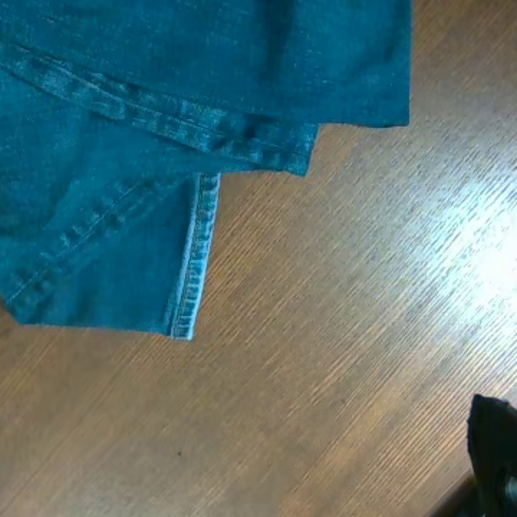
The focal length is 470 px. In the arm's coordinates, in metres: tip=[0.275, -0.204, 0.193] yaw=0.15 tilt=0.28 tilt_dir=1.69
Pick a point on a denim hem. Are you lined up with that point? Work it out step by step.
Denim hem: pixel (193, 277)
Where the gripper would land: (214, 264)
Offset right in the image ≈ -0.013 m
Offset up in the image ≈ -0.006 m
Image right, in the arm's axes = (cos(yaw), sin(yaw)) = (cos(0.15), sin(0.15)) = (0.989, 0.149)
Image up, in the arm's axes = (-sin(yaw), cos(yaw)) = (-0.149, 0.989)
Move = offset right × image right + offset up × image up = -0.013 × (0.989, 0.149) + (-0.006) × (-0.149, 0.989) = (-0.012, -0.008) m
Target = tip + move = (0.275, -0.204) + (-0.012, -0.008) = (0.263, -0.212) m
Length of the move = √((-0.012)² + (-0.008)²) = 0.014 m
Lined up (within 0.02 m)? 0.014 < 0.02, so yes
